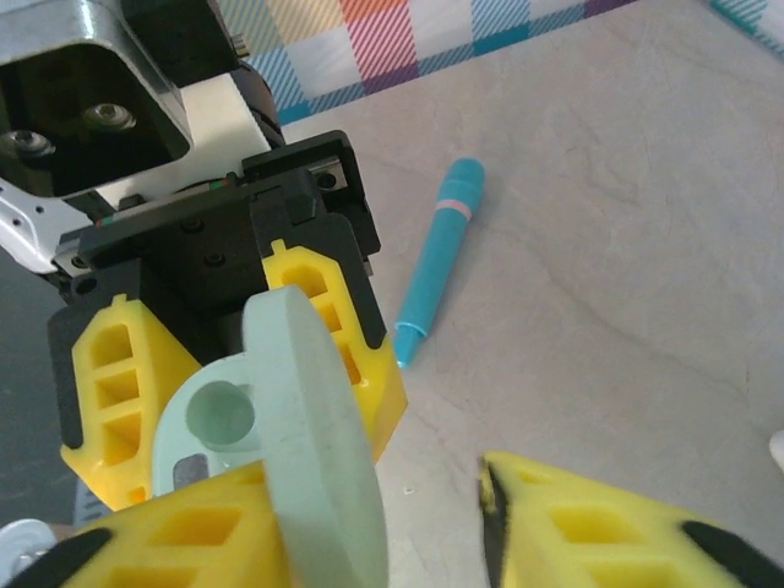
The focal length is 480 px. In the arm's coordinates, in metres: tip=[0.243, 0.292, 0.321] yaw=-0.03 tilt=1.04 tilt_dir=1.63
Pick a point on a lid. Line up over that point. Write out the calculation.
Lid: pixel (312, 423)
Spot straight below the gripper: (394, 477)
Gap right in the image ~ -0.007 m
Gap up in the image ~ 0.002 m
Image right, in the arm's axes = (cos(yaw), sin(yaw)) = (cos(-0.03), sin(-0.03)) = (1.000, -0.030)
Image up, in the arm's axes = (-sin(yaw), cos(yaw)) = (0.030, 1.000)
Move = gap right * image right + gap up * image up = -0.007 * (1.000, -0.030) + 0.002 * (0.030, 1.000) = (-0.007, 0.002) m
New position = tip + move = (0.243, 0.292) + (-0.007, 0.002) = (0.236, 0.294) m
Length of the move = sqrt((-0.007)**2 + 0.002**2) = 0.007 m
Lined up already (within 0.02 m)? 0.007 < 0.02, so yes
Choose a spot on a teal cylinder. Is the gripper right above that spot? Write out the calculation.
Teal cylinder: pixel (439, 260)
Spot straight below the gripper: (394, 477)
Gap right in the image ~ 0.003 m
Gap up in the image ~ 0.259 m
Image right, in the arm's axes = (cos(yaw), sin(yaw)) = (cos(-0.03), sin(-0.03)) = (1.000, -0.030)
Image up, in the arm's axes = (-sin(yaw), cos(yaw)) = (0.030, 1.000)
Move = gap right * image right + gap up * image up = 0.003 * (1.000, -0.030) + 0.259 * (0.030, 1.000) = (0.011, 0.259) m
New position = tip + move = (0.243, 0.292) + (0.011, 0.259) = (0.254, 0.551) m
Length of the move = sqrt(0.011**2 + 0.259**2) = 0.259 m
Lined up (within 0.02 m)? 0.259 >= 0.02, so no
